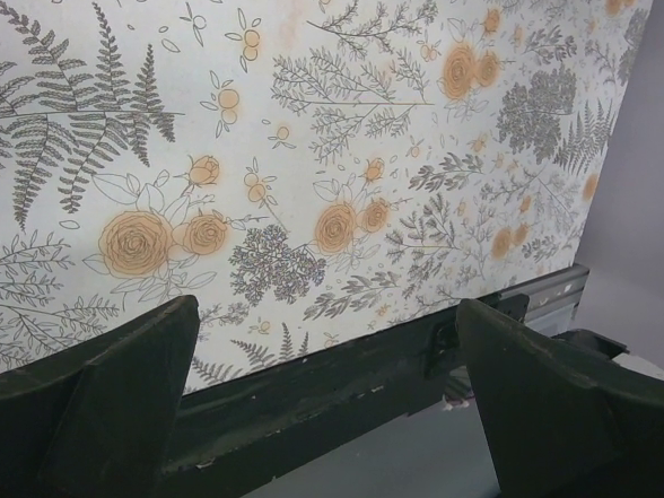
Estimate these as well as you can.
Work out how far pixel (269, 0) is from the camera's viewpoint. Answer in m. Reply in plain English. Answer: The z-distance from the camera to pixel (269, 0) is 0.253 metres.
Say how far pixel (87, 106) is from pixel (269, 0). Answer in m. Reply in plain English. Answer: The 3D distance between pixel (87, 106) and pixel (269, 0) comes to 0.117 metres.
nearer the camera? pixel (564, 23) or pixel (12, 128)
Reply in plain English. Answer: When pixel (564, 23) and pixel (12, 128) are compared by distance to the camera, the closer is pixel (12, 128).
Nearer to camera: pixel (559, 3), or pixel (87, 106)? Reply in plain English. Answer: Between pixel (559, 3) and pixel (87, 106), the one that comes first in depth is pixel (87, 106).
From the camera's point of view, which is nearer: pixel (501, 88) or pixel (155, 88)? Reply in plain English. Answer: Comparing pixel (501, 88) and pixel (155, 88), the smaller distance from the camera belongs to pixel (155, 88).
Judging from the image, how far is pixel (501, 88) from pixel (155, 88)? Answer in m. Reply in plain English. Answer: Measured in 3D, the distance from pixel (501, 88) to pixel (155, 88) is 0.322 metres.
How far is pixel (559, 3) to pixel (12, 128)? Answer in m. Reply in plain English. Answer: Pixel (559, 3) and pixel (12, 128) are 0.474 metres apart.
